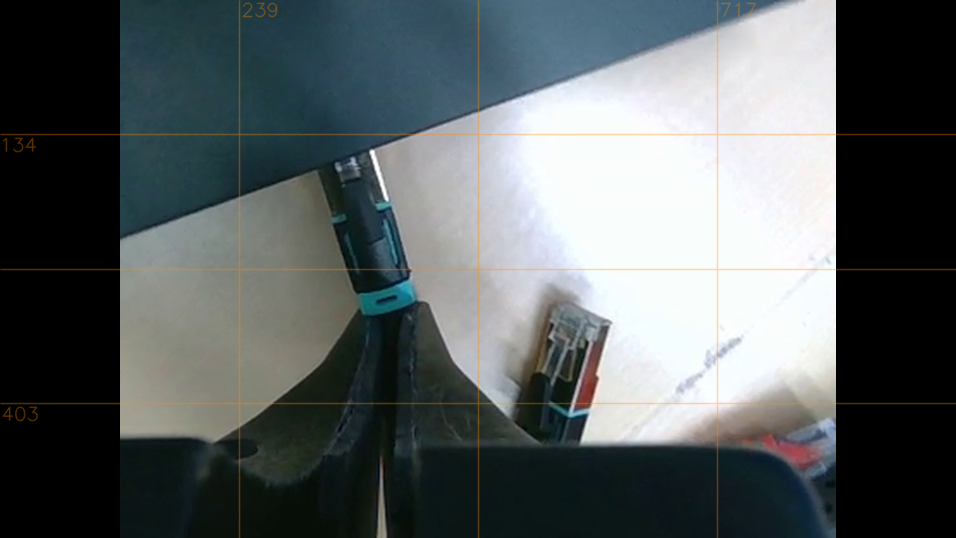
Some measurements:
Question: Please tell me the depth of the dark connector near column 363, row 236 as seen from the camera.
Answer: That's 12.8 centimeters.

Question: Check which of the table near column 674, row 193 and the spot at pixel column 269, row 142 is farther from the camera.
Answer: The table near column 674, row 193, it's more distant.

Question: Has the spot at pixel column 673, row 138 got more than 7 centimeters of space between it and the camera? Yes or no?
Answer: yes

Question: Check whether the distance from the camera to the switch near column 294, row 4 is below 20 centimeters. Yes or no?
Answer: yes

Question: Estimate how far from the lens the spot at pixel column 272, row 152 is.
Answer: I'd say 11.1 centimeters.

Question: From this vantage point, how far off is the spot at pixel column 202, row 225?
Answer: I'd estimate 13.9 centimeters.

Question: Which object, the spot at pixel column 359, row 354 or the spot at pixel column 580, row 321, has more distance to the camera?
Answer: The spot at pixel column 580, row 321, by depth.

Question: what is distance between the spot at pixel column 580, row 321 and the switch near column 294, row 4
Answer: They're about 9.3 centimeters apart.

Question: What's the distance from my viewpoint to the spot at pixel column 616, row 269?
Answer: Roughly 16.0 centimeters.

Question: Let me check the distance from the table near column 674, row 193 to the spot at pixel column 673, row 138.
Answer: Around 1.2 centimeters, point to point.

